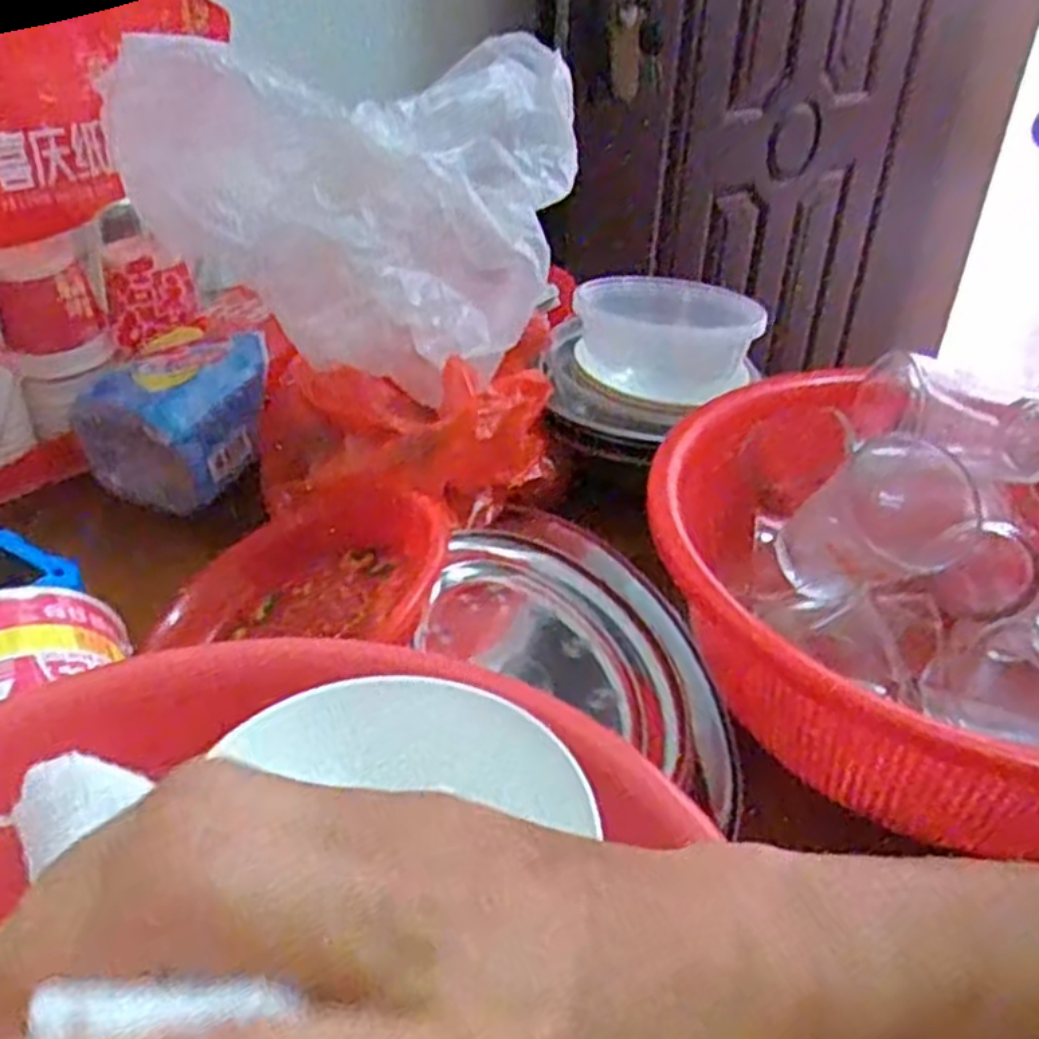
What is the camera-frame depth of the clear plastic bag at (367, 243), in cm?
58.4
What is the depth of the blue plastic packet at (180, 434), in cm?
59.4
